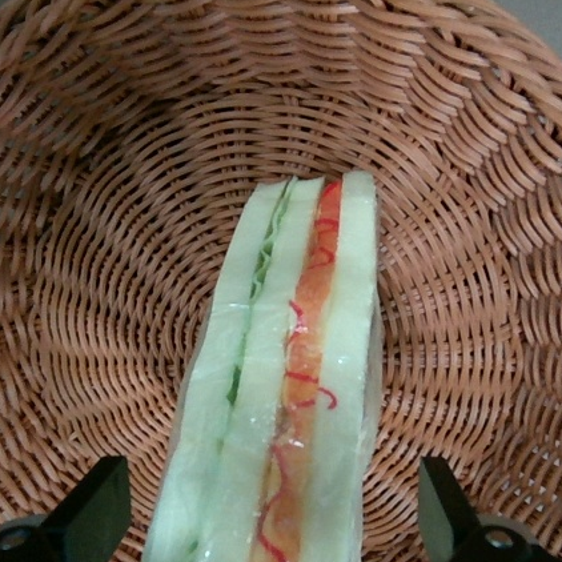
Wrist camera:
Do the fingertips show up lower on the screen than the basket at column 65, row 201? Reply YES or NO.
YES
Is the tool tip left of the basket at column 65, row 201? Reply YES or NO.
NO
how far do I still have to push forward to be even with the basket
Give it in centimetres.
7.4 centimetres
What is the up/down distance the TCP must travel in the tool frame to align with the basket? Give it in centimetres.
8.4 centimetres up
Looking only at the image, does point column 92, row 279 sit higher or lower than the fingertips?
higher
